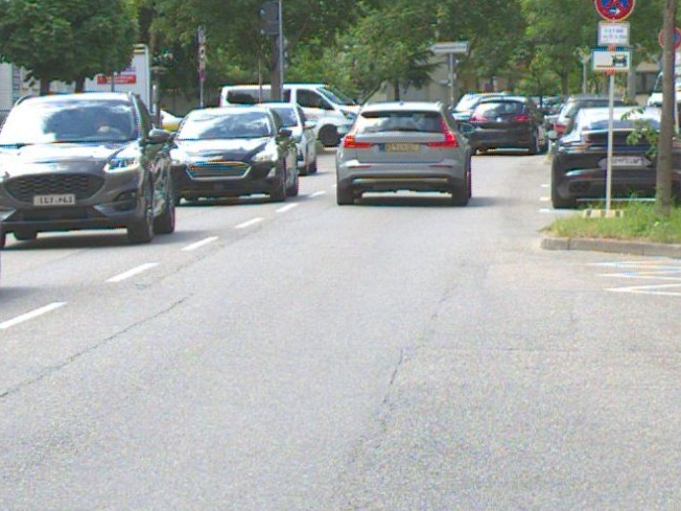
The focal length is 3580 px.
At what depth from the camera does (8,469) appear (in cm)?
1455

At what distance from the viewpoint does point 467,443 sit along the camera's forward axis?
15.8 meters

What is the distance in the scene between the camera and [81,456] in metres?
15.0

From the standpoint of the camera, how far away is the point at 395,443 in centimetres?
1573

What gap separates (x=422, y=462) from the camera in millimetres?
14917

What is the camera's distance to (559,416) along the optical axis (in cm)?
1724

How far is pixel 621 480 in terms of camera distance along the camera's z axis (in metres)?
14.4

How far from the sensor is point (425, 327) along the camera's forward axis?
23.4 m

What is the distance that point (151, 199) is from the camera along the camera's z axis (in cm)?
3773
